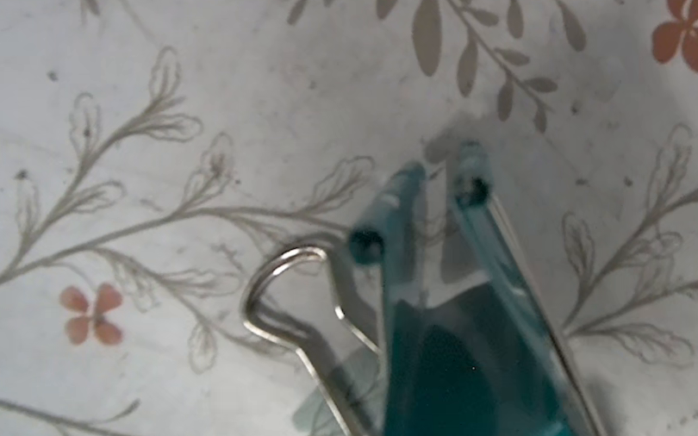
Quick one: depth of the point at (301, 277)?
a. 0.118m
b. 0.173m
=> a
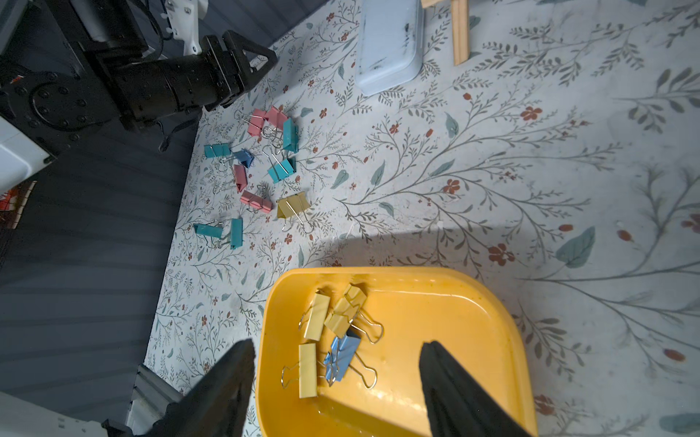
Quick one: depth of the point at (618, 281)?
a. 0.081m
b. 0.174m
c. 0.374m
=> b
